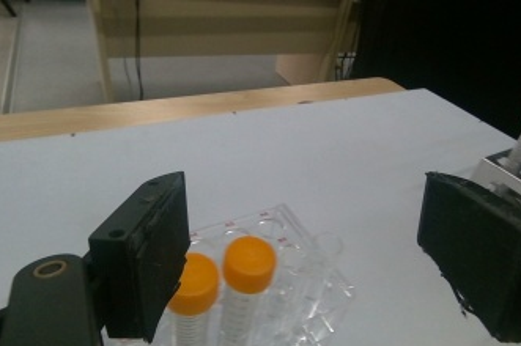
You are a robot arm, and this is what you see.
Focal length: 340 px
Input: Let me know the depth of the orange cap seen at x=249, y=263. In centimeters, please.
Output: approximately 13.1 cm
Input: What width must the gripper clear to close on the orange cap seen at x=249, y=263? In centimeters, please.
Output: approximately 1.9 cm
